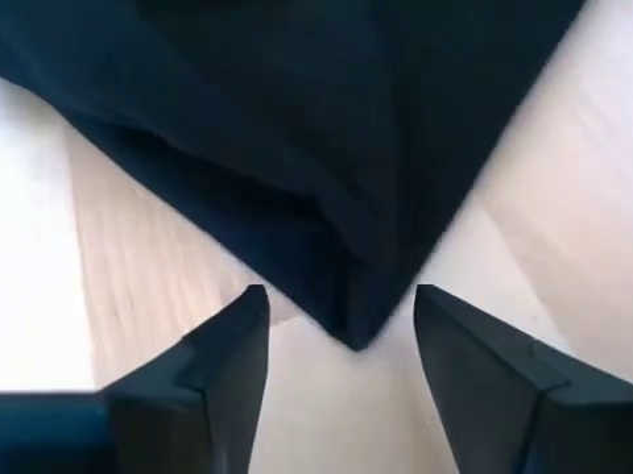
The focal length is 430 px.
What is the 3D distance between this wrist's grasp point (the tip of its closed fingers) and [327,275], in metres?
0.032

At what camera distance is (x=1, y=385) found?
13.9 cm

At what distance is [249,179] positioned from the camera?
0.156m

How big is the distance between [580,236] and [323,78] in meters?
0.106

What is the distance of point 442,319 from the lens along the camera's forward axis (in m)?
0.092

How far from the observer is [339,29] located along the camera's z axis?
170 mm

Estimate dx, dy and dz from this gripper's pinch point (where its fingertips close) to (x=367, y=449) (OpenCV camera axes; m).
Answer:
(0.007, 0.041, 0.011)

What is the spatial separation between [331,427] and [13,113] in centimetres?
19.2

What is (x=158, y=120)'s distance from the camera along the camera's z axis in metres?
0.150

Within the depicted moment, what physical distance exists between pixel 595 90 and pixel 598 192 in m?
0.044

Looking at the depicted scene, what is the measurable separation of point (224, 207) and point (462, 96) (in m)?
0.098

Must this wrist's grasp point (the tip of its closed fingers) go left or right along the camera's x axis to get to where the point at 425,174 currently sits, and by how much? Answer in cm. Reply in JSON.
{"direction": "right", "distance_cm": 3.2}

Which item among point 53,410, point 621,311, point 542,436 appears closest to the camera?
point 53,410

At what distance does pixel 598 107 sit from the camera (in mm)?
157

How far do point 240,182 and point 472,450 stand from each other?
113 millimetres

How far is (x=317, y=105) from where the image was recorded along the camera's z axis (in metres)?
0.161

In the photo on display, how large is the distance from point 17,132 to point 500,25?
0.687ft

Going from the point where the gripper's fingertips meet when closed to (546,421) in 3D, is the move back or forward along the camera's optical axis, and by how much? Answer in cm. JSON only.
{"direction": "back", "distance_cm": 4.9}

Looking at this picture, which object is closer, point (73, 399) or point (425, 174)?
point (73, 399)

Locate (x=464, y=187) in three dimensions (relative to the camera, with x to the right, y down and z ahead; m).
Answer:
(0.051, -0.017, 0.150)

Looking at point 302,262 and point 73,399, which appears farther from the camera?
point 302,262

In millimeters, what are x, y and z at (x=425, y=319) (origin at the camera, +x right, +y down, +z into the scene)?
(26, 20, 103)

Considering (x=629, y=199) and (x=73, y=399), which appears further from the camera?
(x=629, y=199)

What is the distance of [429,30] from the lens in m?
0.170

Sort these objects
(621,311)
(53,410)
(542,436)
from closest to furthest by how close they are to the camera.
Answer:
(53,410) → (542,436) → (621,311)

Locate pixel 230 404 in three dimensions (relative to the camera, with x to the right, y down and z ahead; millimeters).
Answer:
(-14, 28, 70)

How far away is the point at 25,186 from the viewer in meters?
0.171
